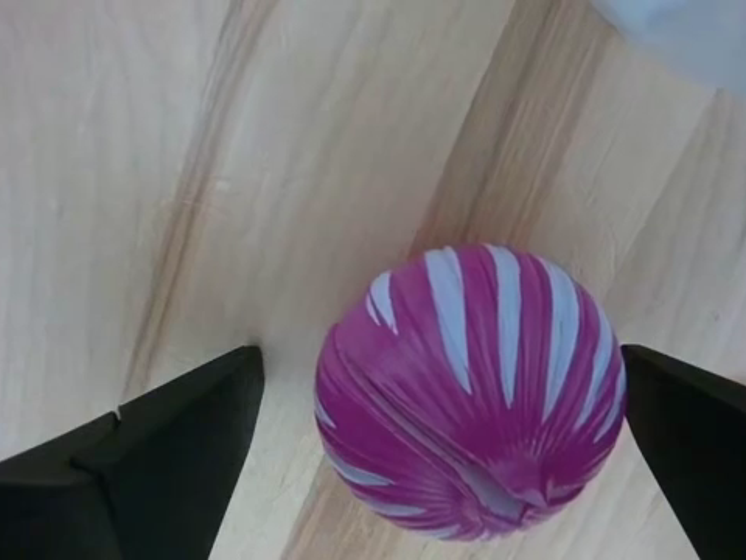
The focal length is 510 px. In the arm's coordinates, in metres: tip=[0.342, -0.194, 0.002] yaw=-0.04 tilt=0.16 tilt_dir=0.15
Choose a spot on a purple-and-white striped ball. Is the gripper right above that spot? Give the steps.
Purple-and-white striped ball: pixel (471, 367)
Spot straight below the gripper: (443, 372)
Error right in the image ≈ -0.004 m
Error up in the image ≈ 0.016 m
Image right, in the arm's axes = (cos(yaw), sin(yaw)) = (cos(-0.04), sin(-0.04)) = (0.999, -0.040)
Image up, in the arm's axes = (-sin(yaw), cos(yaw)) = (0.040, 0.999)
Move = error right × image right + error up × image up = -0.004 × (0.999, -0.040) + 0.016 × (0.040, 0.999) = (-0.003, 0.016) m
Target = tip + move = (0.342, -0.194) + (-0.003, 0.016) = (0.339, -0.178) m
Length of the move = √((-0.003)² + 0.016²) = 0.016 m
Lined up (within 0.02 m)? 0.016 < 0.02, so yes
